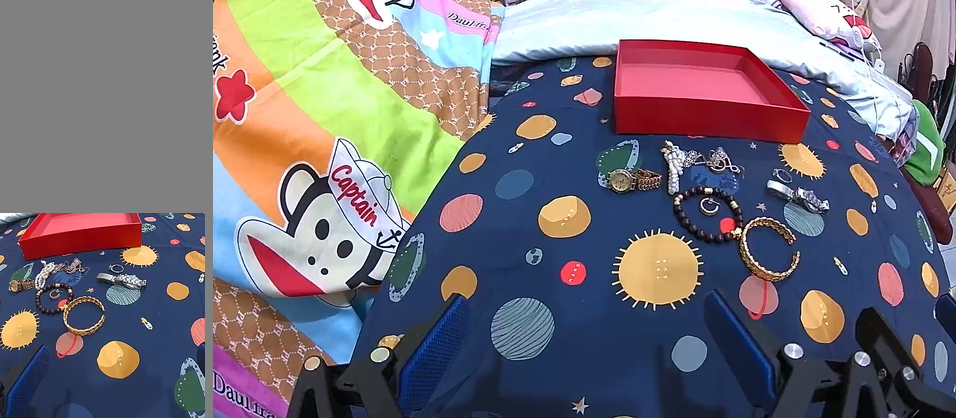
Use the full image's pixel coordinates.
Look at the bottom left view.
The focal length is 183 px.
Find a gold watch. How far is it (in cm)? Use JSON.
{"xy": [21, 284], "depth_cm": 27.8}
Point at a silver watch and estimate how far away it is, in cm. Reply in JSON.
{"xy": [122, 279], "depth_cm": 26.9}
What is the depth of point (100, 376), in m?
0.182
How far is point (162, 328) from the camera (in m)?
0.222
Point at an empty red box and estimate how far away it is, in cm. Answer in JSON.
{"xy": [84, 224], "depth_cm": 43.8}
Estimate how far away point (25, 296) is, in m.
0.271
